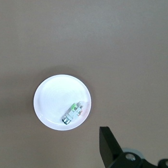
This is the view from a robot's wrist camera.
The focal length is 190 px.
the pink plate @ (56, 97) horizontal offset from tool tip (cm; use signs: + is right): 1.3
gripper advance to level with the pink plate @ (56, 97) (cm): 43.0
